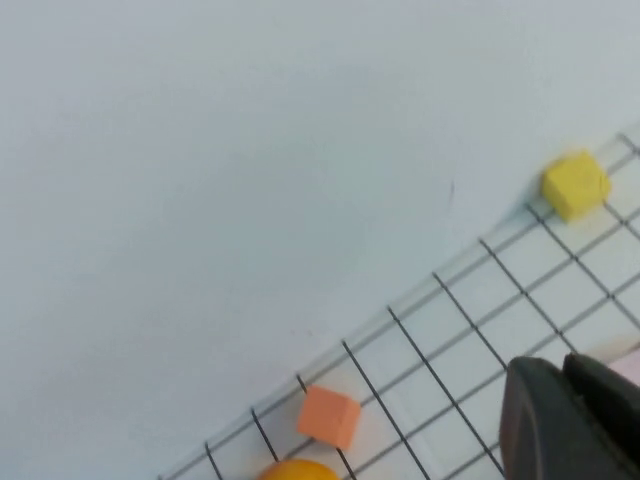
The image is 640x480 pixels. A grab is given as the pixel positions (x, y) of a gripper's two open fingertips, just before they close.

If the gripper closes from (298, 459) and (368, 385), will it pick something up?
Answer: Yes

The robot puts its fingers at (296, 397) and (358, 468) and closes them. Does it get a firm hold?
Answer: No

